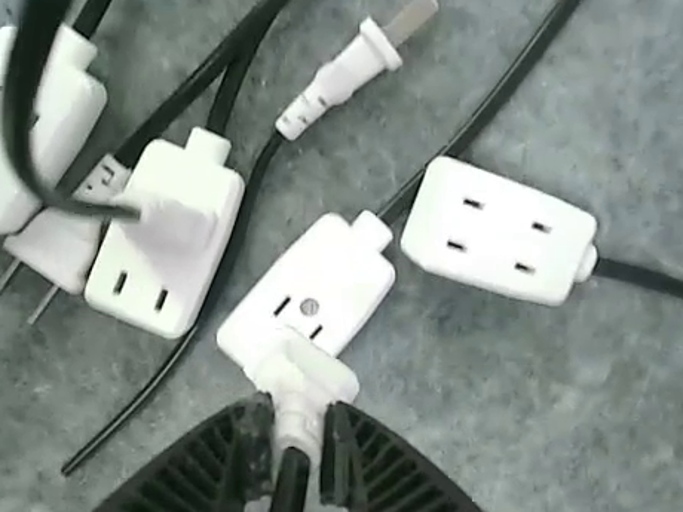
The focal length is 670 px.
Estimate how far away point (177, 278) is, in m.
0.182
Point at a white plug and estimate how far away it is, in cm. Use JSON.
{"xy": [486, 230], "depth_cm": 18.3}
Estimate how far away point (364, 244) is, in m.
0.188
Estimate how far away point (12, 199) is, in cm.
17.7
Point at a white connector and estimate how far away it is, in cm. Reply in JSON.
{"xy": [370, 55], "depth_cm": 17.7}
